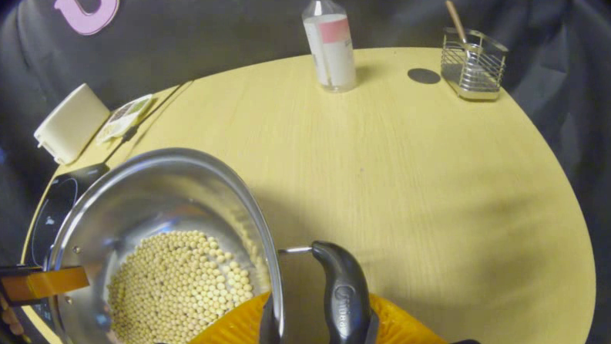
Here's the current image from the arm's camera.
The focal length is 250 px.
(1) How far away from the viewer does the spot at 104,154 sit, in millimetres?
Solution: approximately 446 millimetres
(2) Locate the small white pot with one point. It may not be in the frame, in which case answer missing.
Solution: missing
(3) Where in the image can you see a white bottle? It may not be in the frame, in which case answer missing.
Solution: 330,42
